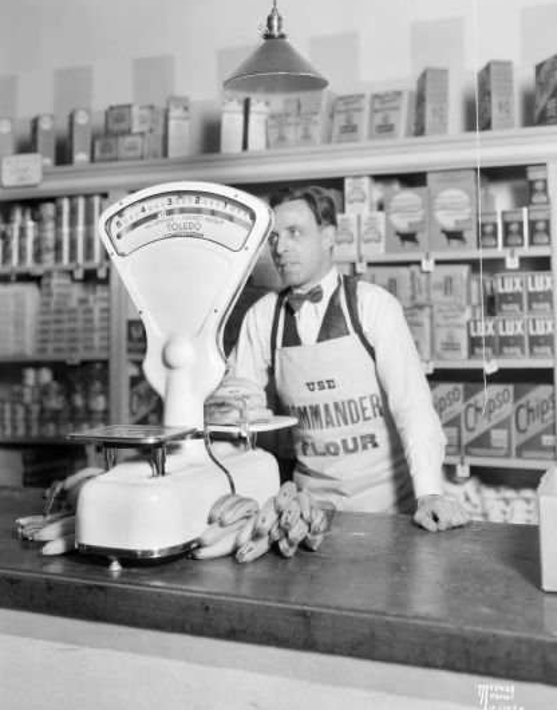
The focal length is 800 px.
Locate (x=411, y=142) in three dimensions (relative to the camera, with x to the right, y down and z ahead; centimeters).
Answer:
(55, -87, 330)

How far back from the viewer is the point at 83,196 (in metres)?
3.95

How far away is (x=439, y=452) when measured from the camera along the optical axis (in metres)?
1.81

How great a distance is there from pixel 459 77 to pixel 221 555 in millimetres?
3019

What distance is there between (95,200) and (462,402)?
1.97 metres

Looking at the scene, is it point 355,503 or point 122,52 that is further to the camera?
point 122,52

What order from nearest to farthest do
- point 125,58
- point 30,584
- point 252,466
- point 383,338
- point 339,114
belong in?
point 30,584, point 252,466, point 383,338, point 339,114, point 125,58

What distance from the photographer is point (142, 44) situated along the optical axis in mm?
4182

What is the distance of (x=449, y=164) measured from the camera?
3.30m

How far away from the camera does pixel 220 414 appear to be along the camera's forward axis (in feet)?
4.58

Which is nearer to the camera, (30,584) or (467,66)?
(30,584)

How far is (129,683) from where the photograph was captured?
3.58 feet

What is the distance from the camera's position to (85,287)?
4052 millimetres

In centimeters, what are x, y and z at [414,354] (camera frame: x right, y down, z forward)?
(36, 0, 210)

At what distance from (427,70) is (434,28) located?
0.44m

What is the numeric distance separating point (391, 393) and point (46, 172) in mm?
2558

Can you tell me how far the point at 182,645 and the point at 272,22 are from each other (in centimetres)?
195

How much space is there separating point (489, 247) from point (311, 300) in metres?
1.23

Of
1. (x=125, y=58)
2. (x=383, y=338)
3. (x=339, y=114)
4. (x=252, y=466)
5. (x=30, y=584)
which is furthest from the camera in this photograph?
(x=125, y=58)

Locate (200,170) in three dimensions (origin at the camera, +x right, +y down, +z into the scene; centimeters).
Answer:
(-36, -83, 364)

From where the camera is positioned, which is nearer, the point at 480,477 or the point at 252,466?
the point at 252,466

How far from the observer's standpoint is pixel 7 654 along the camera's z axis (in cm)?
118

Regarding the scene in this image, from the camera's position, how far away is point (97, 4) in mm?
4253
